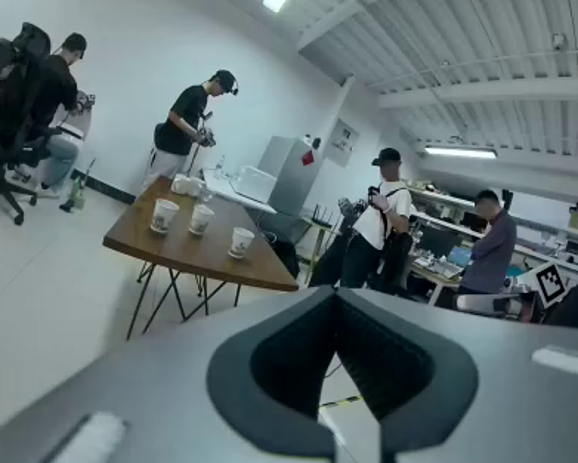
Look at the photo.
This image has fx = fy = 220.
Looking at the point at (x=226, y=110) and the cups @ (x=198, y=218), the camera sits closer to the cups @ (x=198, y=218).
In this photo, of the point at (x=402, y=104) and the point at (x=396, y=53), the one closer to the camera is the point at (x=396, y=53).
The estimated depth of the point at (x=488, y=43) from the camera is 3 feet.
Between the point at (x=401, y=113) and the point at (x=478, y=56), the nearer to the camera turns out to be the point at (x=478, y=56).
